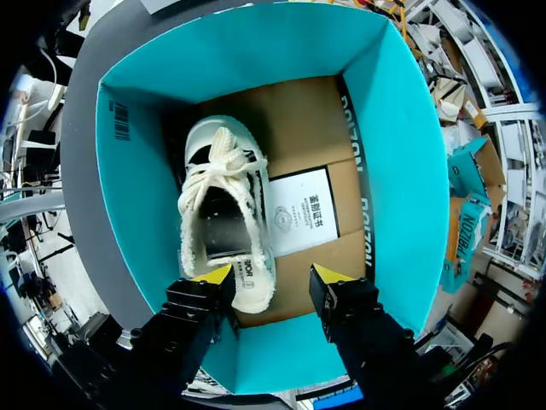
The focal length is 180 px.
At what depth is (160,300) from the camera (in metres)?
0.124

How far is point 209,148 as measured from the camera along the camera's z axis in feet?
0.593

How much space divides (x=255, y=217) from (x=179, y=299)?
0.382ft

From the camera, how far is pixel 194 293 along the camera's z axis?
7.4cm

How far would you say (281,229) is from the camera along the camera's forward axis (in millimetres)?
263

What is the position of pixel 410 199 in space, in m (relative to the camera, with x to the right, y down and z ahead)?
(0.151, -0.004, 0.157)

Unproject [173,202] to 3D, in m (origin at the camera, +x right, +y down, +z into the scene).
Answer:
(-0.123, -0.001, 0.196)

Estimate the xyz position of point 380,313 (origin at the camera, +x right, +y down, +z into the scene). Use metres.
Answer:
(0.049, 0.050, 0.061)

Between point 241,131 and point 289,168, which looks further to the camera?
point 289,168

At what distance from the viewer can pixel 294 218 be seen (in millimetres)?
262

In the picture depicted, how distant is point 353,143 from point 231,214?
19.6 centimetres

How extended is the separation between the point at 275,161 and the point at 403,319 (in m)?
0.317

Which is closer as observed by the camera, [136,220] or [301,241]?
[136,220]

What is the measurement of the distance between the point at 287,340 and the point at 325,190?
251 mm

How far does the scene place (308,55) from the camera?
0.161 metres

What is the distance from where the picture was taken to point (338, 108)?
235 mm

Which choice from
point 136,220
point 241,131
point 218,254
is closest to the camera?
point 136,220

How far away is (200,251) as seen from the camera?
0.167m

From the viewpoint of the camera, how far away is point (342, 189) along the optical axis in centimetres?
25.6

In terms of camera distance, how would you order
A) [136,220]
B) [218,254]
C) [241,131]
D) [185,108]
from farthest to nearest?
1. [185,108]
2. [241,131]
3. [218,254]
4. [136,220]

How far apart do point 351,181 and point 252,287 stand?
0.214 metres

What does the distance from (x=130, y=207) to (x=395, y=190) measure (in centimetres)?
27.8

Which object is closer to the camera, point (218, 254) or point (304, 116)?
point (218, 254)
